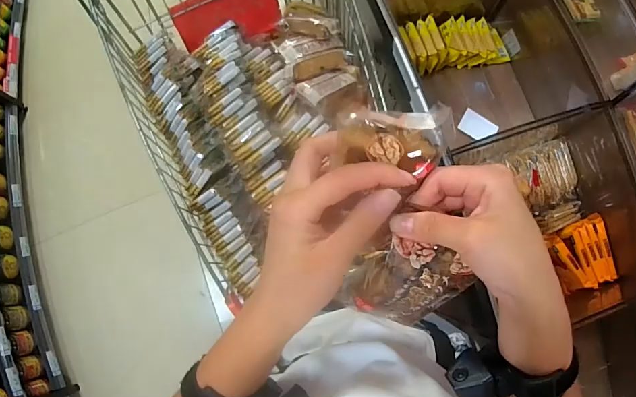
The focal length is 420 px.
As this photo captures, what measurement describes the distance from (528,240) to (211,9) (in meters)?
0.794

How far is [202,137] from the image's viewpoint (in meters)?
0.727

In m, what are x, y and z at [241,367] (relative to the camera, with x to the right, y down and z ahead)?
(-0.051, 0.108, 0.250)

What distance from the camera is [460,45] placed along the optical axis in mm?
734

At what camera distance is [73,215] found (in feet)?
5.169

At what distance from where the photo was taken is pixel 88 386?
130.5 cm

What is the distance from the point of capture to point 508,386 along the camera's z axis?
0.260 meters

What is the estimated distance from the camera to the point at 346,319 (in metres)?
0.400

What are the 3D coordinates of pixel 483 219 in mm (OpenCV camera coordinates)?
(91, 11, 216)

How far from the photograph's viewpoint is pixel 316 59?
72.1 centimetres

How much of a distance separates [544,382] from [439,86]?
0.661 m

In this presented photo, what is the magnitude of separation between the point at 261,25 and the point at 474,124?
513mm

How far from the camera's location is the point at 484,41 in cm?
73.8

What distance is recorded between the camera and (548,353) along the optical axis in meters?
0.236

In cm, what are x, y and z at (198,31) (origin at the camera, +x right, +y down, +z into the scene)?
(-26.3, -36.4, 82.7)

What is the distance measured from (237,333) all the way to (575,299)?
64.2 cm
